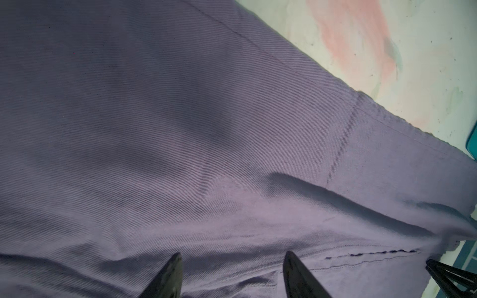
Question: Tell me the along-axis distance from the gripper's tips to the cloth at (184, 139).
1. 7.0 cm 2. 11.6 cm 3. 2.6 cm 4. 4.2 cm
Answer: 1.

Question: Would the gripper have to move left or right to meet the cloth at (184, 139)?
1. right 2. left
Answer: 2.

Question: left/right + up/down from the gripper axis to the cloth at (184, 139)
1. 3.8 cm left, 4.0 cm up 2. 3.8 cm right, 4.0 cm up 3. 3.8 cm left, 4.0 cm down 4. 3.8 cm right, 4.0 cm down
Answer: 1.

